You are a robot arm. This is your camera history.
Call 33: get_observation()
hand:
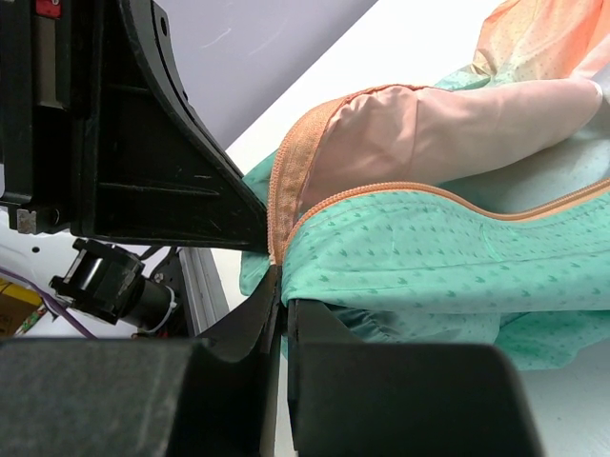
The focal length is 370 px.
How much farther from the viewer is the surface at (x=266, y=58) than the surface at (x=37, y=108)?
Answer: 0.544 meters
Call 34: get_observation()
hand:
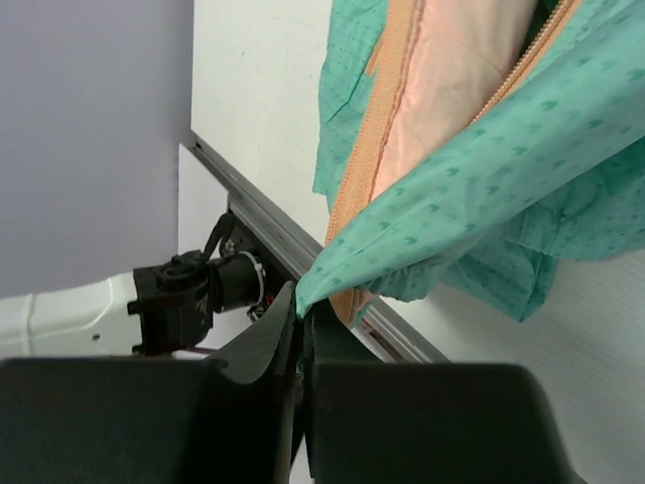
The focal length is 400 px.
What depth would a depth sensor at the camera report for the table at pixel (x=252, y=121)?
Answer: 0.447 meters
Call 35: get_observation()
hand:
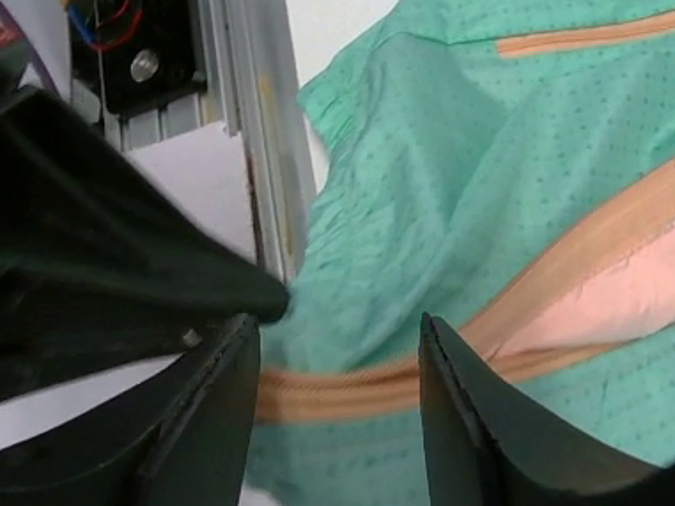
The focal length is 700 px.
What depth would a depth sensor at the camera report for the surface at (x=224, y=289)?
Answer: 0.169 meters
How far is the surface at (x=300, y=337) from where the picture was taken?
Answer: 0.218 meters
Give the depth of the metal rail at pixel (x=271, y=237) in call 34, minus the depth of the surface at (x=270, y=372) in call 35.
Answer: 0.271 meters
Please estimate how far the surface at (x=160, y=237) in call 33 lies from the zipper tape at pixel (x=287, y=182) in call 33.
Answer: 0.061 meters
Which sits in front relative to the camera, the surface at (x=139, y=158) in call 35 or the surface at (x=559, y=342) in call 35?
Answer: the surface at (x=559, y=342) in call 35
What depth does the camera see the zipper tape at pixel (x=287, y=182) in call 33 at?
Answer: 0.159 meters
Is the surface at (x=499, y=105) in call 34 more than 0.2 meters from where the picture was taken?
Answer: no
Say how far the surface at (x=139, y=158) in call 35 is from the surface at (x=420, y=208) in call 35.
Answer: 0.238 meters
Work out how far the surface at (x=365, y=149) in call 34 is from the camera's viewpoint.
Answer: 0.152 meters
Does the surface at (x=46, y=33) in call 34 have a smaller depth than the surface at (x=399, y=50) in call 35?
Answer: no
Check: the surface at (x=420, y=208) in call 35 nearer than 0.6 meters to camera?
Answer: yes
